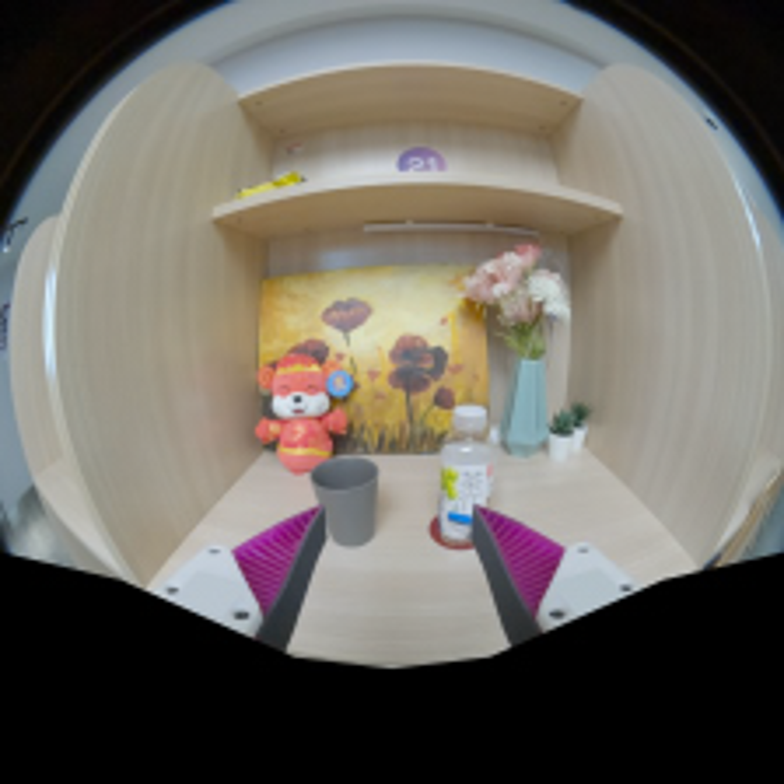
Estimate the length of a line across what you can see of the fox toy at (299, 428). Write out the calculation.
Real size ≈ 21.4 cm
Edge pixels: (293, 470), (309, 360)
Size in the image = √((309 - 293)² + (470 - 360)²) = 111 px
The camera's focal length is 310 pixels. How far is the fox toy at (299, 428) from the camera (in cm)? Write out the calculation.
Distance from the camera = focal length · real size / size in the image = 310 · 21.4 / 111 = 59.8 cm
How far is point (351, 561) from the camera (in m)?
0.343
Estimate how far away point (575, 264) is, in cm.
58.9
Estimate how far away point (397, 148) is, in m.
0.575
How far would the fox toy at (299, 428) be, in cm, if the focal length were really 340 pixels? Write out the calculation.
Distance from the camera = focal length · real size / size in the image = 340 · 21.4 / 111 = 65.5 cm
